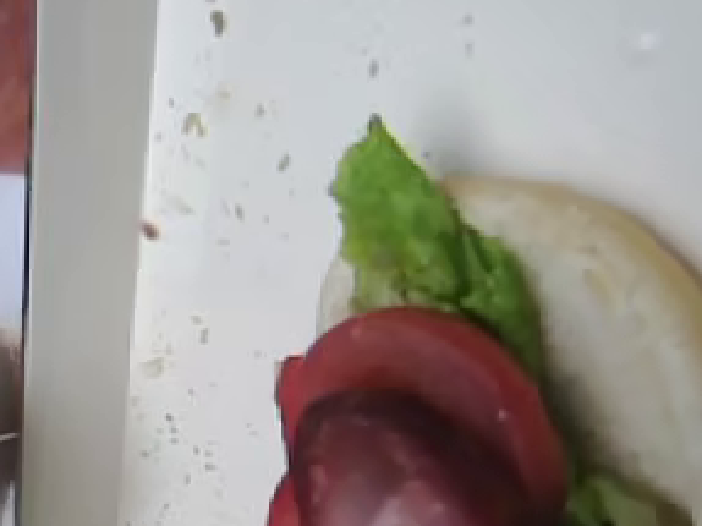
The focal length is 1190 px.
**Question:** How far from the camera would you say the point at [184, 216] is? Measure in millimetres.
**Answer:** 264 millimetres

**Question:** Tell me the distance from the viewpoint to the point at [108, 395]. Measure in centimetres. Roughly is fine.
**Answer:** 29 centimetres

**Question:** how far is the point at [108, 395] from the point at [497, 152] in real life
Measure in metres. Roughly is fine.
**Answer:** 0.13 metres

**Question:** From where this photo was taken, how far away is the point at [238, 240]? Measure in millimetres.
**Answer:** 252 millimetres

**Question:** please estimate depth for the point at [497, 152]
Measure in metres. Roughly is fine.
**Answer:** 0.20 metres

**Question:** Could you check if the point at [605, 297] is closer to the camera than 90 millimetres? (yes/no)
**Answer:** No

